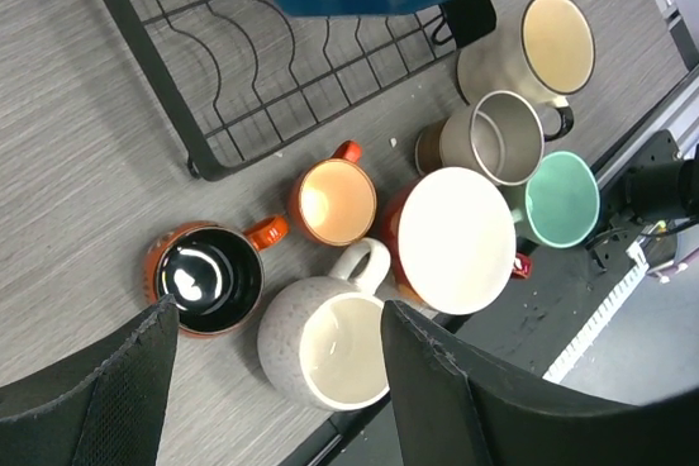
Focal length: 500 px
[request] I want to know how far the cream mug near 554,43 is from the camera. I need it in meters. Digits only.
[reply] 0.45
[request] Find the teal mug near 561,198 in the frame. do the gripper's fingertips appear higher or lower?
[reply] lower
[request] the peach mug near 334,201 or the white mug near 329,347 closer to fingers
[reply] peach mug
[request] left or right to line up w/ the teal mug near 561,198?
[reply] right
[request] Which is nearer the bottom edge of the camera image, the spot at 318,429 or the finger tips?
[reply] the spot at 318,429
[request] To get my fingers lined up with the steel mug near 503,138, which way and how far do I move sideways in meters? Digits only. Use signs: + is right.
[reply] 0.19
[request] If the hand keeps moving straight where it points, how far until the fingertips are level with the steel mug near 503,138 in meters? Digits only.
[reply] 0.27
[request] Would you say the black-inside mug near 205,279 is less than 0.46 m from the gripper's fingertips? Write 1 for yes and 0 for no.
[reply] 1
